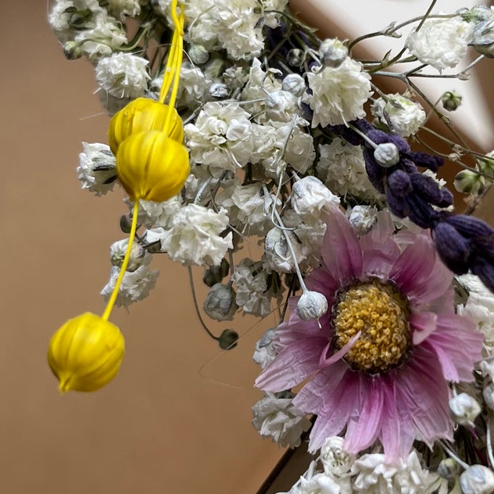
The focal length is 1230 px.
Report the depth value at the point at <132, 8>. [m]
0.206 metres
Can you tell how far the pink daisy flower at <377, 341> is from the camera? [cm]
16.9 centimetres
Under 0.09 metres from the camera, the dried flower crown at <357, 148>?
no
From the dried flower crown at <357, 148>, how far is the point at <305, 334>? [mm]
29 millimetres
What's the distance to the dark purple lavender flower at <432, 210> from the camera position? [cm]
16.7 centimetres
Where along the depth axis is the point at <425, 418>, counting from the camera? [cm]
16.7 centimetres
